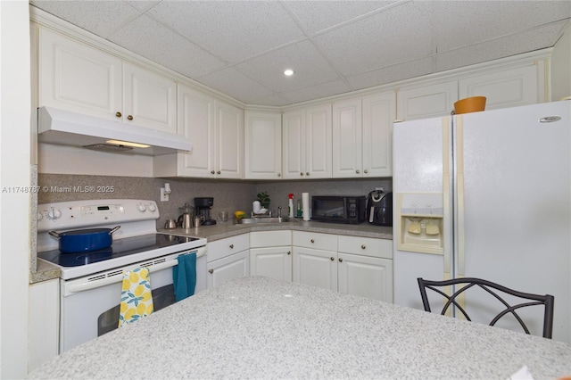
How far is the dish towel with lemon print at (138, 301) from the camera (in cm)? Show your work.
Opposite edges: (139, 267), (135, 321)
True size ≈ 28.6 cm
Apparent size = √((139 − 135)² + (321 − 267)²) = 54 px
Focal length ≈ 260 px
Depth = focal length × true size / apparent size = 260 × 28.6 / 54 = 137.7 cm
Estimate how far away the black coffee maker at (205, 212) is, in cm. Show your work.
Opposite edges: (204, 196), (204, 225)
True size ≈ 27.7 cm
Apparent size = 225 − 196 = 29 px
Depth = focal length × true size / apparent size = 260 × 27.7 / 29 = 248.3 cm
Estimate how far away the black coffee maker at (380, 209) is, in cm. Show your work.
Opposite edges: (379, 189), (379, 225)
True size ≈ 33.2 cm
Apparent size = 225 − 189 = 36 px
Depth = focal length × true size / apparent size = 260 × 33.2 / 36 = 239.8 cm
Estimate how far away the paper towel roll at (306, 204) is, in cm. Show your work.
Opposite edges: (305, 192), (306, 221)
True size ≈ 30.7 cm
Apparent size = √((306 − 305)² + (221 − 192)²) = 29 px
Depth = focal length × true size / apparent size = 260 × 30.7 / 29 = 275.2 cm
